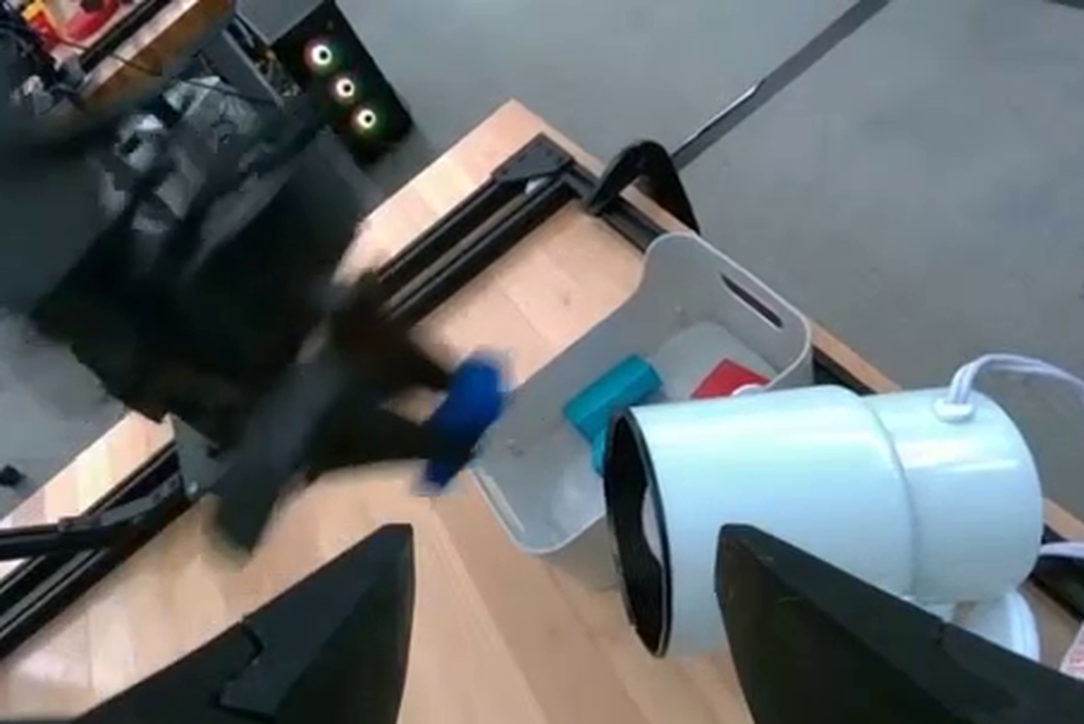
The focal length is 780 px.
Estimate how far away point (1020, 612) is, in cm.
31.1
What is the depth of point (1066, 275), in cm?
132.0
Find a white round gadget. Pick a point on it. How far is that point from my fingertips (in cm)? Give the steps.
Where the fingertips would meet: at (577, 558), depth ≈ 10.9 cm
White round gadget: at (896, 488), depth ≈ 28.5 cm
Forward = object depth − fingertip depth = 28.5 − 10.9 = 17.6 cm
Right of the fingertips ≈ 13.5 cm
Down from the fingertips ≈ 0.5 cm
Distance = √(forward² + right² + down²) = √(17.6² + 13.5² + 0.5²) = 22.2 cm
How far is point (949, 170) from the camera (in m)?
1.544
